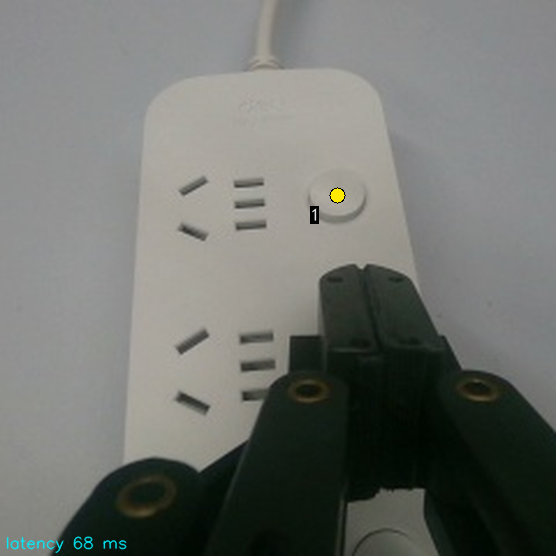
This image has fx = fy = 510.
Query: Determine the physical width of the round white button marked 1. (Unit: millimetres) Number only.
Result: 14
